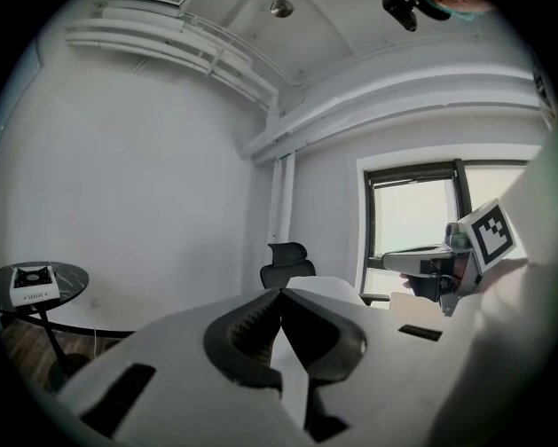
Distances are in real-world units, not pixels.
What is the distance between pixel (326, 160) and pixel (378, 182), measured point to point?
57.0cm.
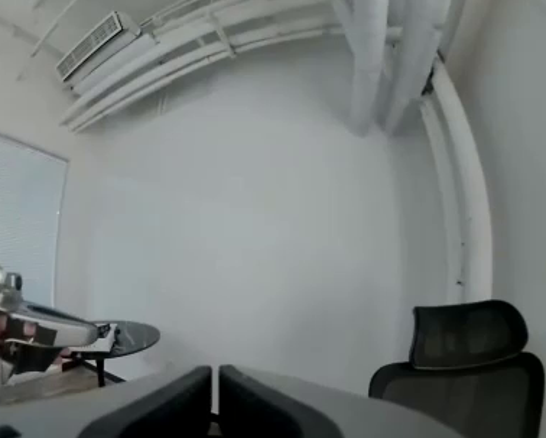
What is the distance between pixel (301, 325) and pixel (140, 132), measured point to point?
228.6cm.
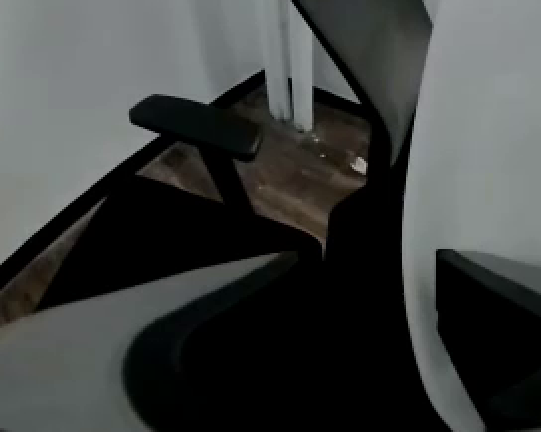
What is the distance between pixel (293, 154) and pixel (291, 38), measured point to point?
60.2cm.
